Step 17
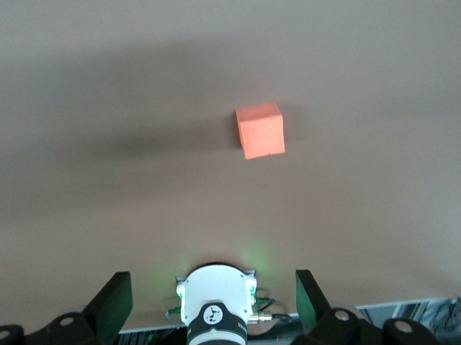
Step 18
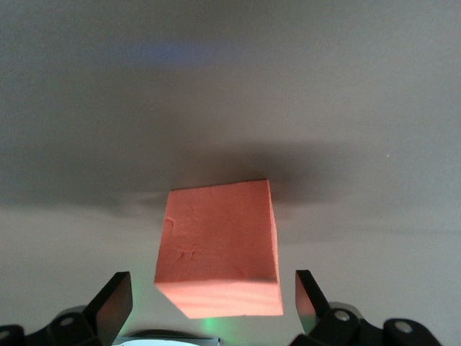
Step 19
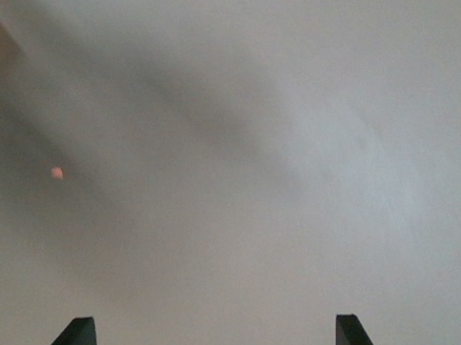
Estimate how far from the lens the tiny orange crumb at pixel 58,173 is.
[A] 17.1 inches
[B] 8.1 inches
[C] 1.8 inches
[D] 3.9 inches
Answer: A
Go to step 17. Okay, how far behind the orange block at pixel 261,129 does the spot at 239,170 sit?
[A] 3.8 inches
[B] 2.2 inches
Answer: A
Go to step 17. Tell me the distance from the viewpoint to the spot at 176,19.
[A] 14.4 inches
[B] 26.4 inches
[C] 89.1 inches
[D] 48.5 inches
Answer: A
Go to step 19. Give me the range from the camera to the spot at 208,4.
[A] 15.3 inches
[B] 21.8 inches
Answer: A
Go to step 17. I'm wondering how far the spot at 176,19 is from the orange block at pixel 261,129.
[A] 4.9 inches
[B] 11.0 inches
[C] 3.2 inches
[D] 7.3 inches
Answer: D
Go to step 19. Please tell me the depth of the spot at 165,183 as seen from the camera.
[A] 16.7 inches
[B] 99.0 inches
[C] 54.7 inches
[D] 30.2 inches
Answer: A
